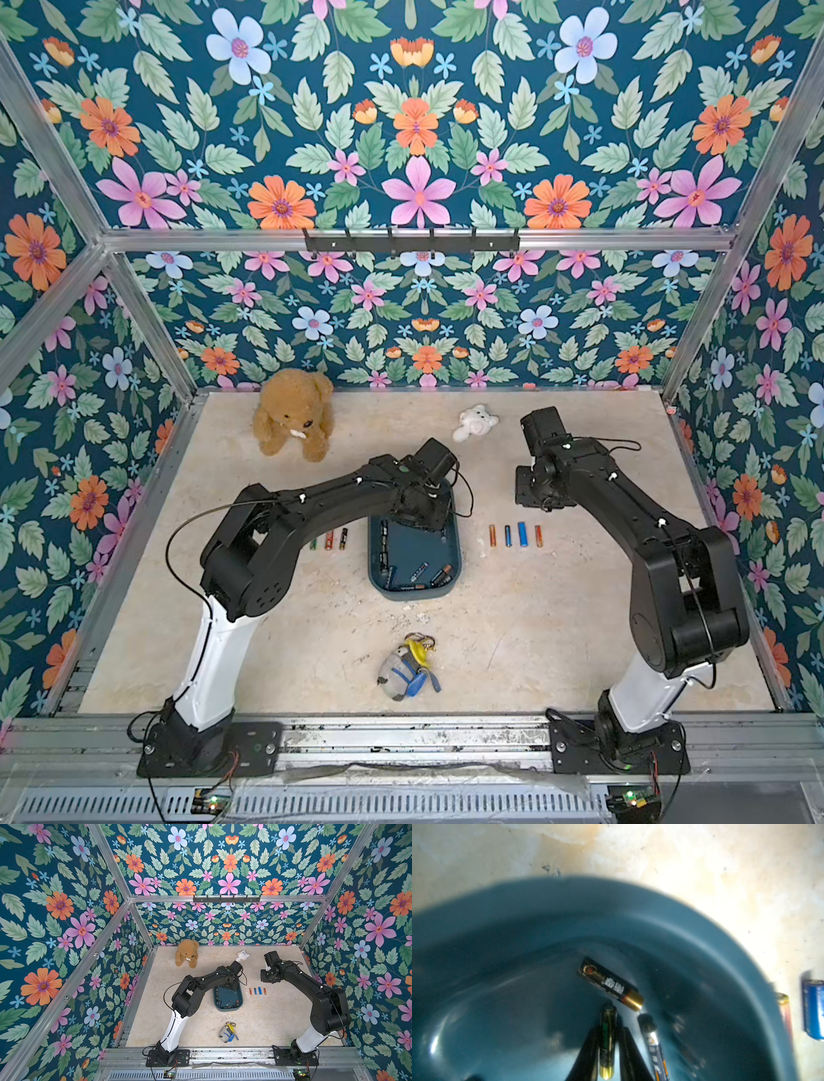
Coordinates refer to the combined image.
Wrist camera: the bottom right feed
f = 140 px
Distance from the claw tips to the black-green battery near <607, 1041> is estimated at 0.009 m.
